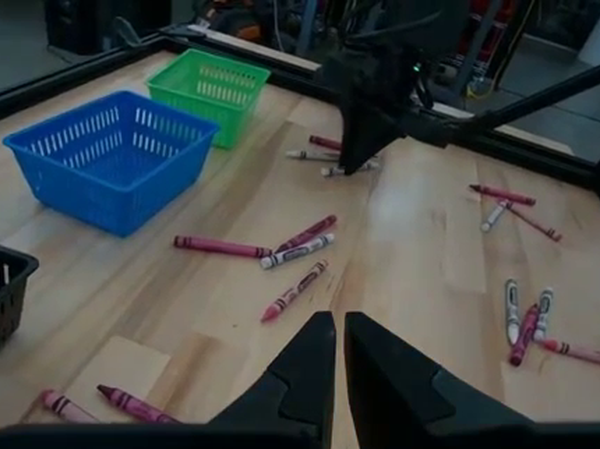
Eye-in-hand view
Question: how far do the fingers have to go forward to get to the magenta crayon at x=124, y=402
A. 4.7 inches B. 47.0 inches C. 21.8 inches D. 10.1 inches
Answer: A

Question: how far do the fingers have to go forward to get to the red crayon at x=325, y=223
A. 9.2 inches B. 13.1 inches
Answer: B

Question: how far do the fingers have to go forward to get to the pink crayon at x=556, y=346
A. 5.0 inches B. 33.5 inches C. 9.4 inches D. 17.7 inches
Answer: C

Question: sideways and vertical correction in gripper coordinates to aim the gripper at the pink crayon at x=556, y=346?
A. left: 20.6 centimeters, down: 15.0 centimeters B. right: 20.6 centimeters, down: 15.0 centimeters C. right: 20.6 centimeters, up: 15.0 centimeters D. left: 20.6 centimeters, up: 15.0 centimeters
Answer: B

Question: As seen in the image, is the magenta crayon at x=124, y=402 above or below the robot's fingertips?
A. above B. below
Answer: B

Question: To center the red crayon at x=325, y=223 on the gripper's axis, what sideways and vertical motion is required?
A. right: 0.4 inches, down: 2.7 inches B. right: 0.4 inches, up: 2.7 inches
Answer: A

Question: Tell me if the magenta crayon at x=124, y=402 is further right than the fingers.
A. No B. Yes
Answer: A

